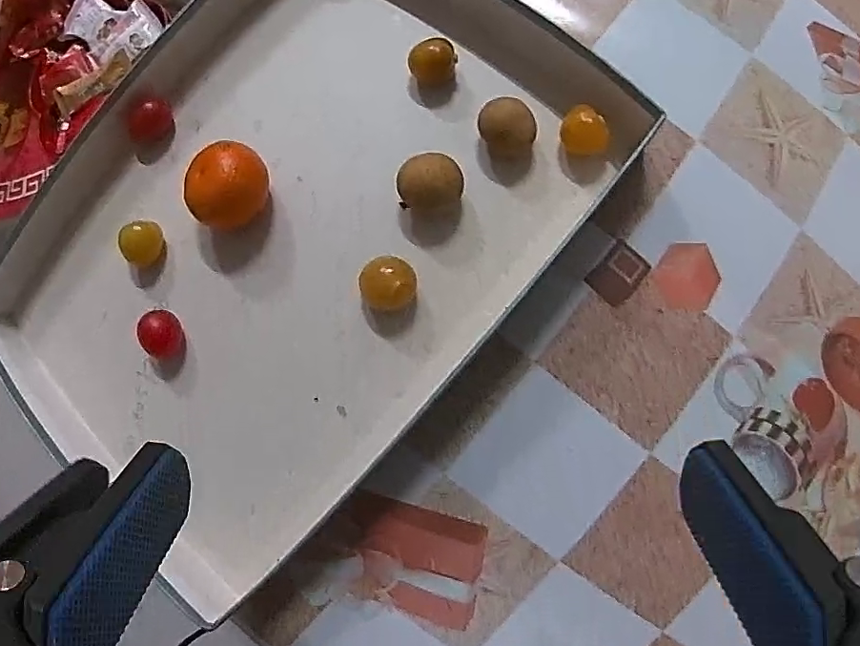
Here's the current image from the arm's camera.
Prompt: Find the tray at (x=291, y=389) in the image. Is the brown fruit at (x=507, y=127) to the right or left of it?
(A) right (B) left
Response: (A) right

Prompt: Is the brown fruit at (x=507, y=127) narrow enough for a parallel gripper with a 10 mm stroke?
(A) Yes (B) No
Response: (B) No

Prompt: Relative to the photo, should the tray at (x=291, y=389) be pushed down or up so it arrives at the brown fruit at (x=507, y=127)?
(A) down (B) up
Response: (B) up

